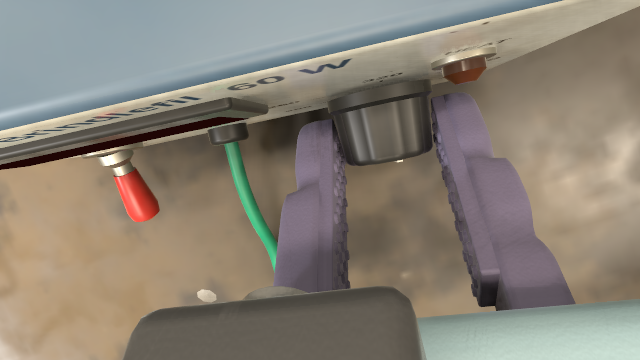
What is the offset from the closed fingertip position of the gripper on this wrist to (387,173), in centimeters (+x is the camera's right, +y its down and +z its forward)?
(2.1, 1.1, 3.8)

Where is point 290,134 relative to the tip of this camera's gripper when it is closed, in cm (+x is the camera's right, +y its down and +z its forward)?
(-1.9, -0.5, 4.0)

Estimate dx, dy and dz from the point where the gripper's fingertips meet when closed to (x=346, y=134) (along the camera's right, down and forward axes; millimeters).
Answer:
(1, 1, -16)

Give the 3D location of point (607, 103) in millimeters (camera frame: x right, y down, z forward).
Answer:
(110, -29, 144)

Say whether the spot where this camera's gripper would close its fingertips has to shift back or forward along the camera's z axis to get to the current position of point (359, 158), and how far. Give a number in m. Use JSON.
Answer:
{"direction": "back", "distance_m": 0.017}

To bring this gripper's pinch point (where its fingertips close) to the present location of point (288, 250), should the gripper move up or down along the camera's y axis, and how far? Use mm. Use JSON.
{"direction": "down", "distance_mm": 29}

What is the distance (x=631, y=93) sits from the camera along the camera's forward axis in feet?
0.47

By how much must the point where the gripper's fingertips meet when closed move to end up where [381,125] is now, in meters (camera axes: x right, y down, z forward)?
(0.009, 0.000, -0.022)

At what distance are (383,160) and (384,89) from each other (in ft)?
0.06

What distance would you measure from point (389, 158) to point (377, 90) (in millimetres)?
18

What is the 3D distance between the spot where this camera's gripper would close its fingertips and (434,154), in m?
0.05

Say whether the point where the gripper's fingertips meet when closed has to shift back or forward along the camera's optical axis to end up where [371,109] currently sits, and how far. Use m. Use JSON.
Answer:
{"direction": "back", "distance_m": 0.023}

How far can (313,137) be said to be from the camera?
0.355 ft

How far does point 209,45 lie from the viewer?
0.153 feet

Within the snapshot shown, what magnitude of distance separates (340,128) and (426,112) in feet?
0.08

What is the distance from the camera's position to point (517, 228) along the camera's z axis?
7.4 centimetres

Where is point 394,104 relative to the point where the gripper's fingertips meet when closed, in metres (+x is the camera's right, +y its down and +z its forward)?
(0.012, -0.005, -0.024)

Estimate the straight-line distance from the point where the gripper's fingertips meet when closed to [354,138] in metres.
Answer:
0.02

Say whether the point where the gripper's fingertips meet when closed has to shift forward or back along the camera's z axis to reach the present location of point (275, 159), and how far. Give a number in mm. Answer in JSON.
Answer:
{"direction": "forward", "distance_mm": 42}

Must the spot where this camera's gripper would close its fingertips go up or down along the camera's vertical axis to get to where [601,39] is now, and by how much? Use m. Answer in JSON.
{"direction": "up", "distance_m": 0.039}
